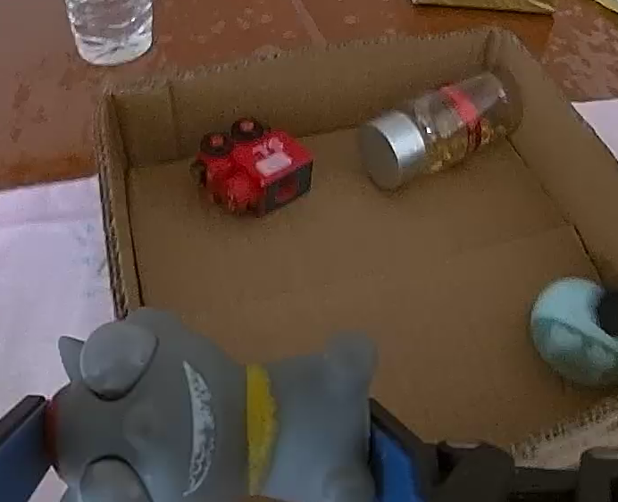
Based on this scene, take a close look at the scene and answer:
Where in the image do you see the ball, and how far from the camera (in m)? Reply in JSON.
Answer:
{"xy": [577, 336], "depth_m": 0.293}

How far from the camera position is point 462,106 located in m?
0.363

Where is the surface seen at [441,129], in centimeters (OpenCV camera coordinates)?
(7.4, -6.6, 35.8)

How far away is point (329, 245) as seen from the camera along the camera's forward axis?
0.354 m

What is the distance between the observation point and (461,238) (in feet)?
1.182

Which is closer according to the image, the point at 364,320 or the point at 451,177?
the point at 364,320

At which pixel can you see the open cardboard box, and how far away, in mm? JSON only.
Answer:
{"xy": [604, 153], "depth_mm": 318}

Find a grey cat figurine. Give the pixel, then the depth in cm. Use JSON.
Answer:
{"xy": [202, 430], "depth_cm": 11.5}

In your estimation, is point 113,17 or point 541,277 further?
point 113,17

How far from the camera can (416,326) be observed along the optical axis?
0.321 m

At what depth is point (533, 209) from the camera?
1.226 ft

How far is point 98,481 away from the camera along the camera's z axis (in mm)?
111

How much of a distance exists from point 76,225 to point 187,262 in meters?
0.077

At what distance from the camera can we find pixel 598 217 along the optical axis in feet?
1.093

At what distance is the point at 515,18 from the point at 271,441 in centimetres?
50.6

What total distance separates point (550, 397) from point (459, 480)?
0.759ft

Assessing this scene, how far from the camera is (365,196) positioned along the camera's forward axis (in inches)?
14.81

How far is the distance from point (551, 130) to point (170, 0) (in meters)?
0.340

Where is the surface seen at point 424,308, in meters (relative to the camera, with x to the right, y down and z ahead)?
(0.058, 0.028, 0.329)

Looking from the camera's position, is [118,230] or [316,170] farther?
[316,170]
